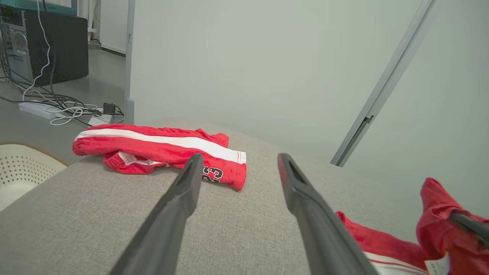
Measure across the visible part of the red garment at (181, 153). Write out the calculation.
Real span ≈ 29.0 cm
Opposite edges: (75, 138), (245, 163)
Span in the image = √((245 - 75)² + (163 - 138)²) = 172 px
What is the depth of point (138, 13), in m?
0.70
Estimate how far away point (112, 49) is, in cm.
297.3
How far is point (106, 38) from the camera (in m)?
2.92
